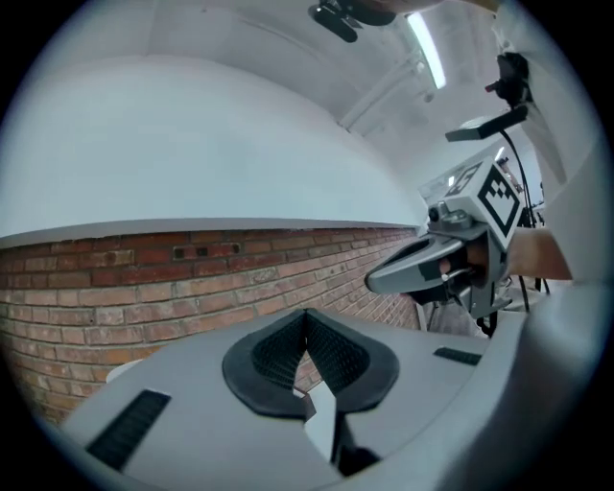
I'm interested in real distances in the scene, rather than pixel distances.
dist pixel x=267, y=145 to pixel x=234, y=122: 20 centimeters.
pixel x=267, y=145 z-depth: 58 centimeters.
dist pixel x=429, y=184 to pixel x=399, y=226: 182 centimeters.
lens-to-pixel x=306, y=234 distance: 72 centimeters.
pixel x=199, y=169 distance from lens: 36 centimeters.
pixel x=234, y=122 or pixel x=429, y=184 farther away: Pixel x=429, y=184.
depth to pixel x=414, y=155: 228 centimeters.
